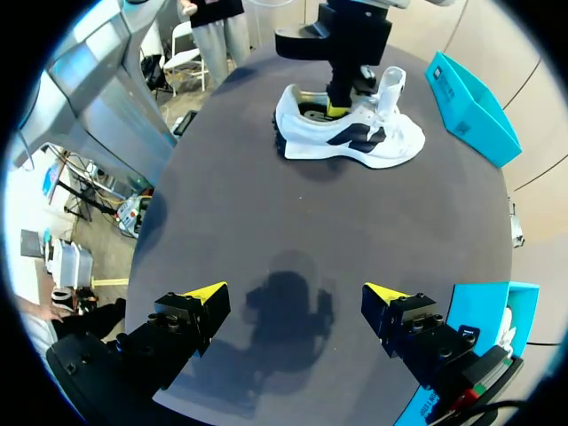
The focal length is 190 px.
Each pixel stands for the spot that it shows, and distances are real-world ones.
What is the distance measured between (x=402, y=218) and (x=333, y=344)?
241mm

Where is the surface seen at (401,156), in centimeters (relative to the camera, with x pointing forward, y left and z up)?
(28.6, -18.9, 11.1)

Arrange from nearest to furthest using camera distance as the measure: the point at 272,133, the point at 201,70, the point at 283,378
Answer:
the point at 283,378 < the point at 272,133 < the point at 201,70

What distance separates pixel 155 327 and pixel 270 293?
0.222m

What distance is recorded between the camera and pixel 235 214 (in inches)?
11.58

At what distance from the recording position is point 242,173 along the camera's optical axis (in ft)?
1.028

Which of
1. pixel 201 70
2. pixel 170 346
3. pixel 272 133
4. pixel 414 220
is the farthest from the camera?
pixel 201 70

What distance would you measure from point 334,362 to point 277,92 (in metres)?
0.560

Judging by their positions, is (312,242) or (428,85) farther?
(428,85)

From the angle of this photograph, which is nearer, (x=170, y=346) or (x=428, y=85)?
(x=170, y=346)

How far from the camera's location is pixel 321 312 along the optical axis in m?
0.255

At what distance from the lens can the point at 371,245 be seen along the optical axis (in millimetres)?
281

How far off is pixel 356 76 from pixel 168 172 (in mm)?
378

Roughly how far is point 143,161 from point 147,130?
12.6cm

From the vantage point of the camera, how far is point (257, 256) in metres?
0.277

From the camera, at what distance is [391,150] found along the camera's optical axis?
277 mm

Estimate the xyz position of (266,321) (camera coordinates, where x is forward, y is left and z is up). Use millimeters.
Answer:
(251, 45, -157)

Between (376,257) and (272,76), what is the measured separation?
1.629 ft

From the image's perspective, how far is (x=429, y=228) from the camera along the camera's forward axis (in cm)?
28.7

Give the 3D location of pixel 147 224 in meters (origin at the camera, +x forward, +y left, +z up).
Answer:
(0.288, 0.298, -0.013)

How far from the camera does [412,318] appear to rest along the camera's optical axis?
6.1 cm

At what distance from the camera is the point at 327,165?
1.040 feet

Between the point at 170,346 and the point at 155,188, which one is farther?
the point at 155,188
